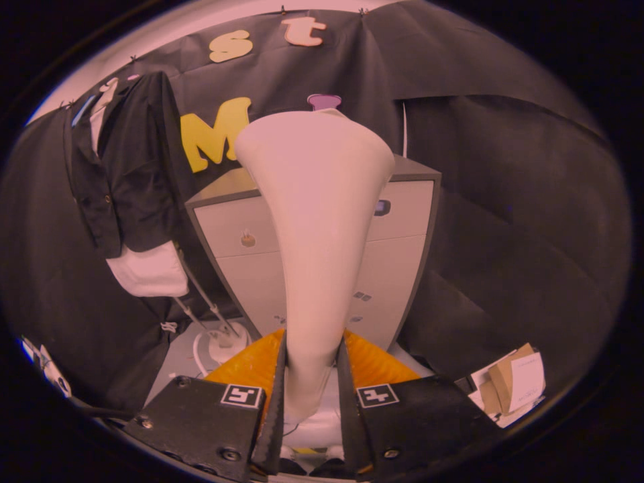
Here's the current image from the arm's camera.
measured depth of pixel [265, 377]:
7.9 cm
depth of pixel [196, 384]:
5.6 cm
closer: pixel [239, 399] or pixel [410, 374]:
pixel [239, 399]
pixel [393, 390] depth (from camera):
5.9 cm
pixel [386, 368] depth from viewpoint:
8.5 cm
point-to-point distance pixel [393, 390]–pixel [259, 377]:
6.0 cm
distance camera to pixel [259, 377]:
7.8 cm
